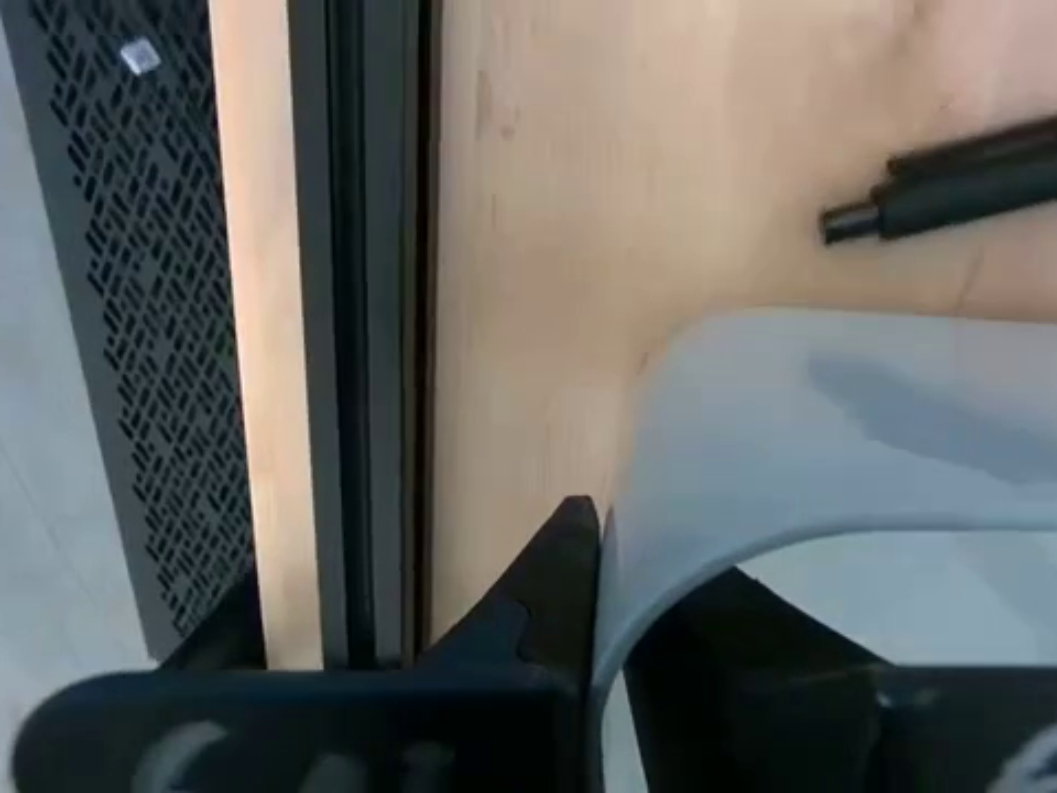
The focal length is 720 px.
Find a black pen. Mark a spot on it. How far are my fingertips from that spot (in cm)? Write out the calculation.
Where the fingertips would meet: pixel (600, 529), depth ≈ 11.0 cm
Black pen: pixel (1033, 164), depth ≈ 10.9 cm
Forward = object depth - fingertip depth = 10.9 - 11.0 = -0.1 cm
Right of the fingertips ≈ 6.7 cm
Down from the fingertips ≈ -5.6 cm
Straight-line distance = sqrt(forward^2 + right^2 + down^2) = sqrt((-0.1)^2 + 6.7^2 + (-5.6)^2) = 8.7 cm
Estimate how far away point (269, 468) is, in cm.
15.3
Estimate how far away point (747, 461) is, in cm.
9.2
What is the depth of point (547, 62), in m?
0.122
